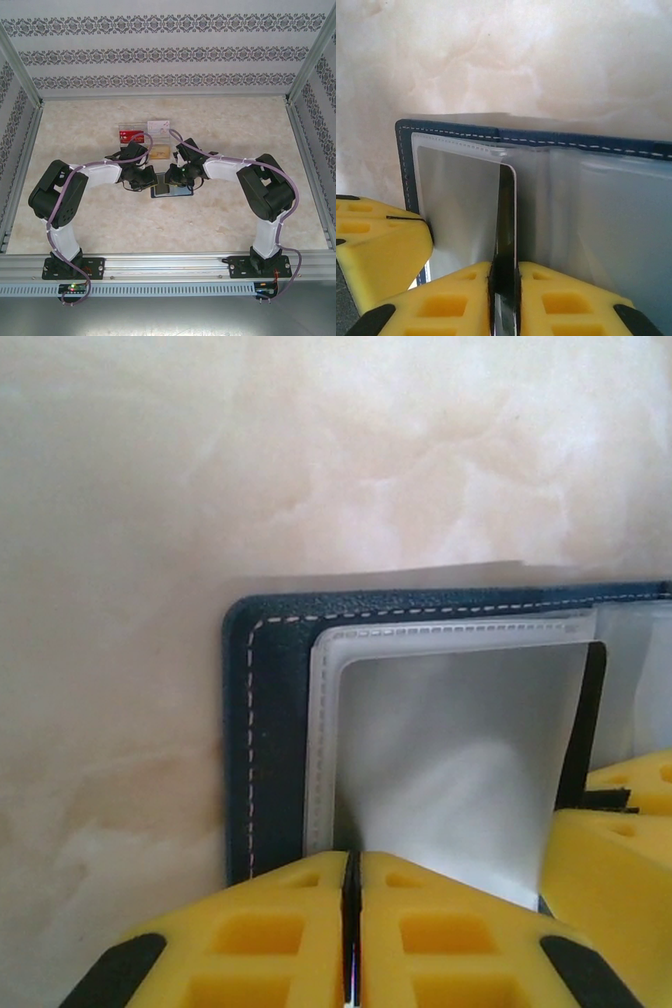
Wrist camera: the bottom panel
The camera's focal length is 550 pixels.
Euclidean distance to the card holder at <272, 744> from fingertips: 0.03m
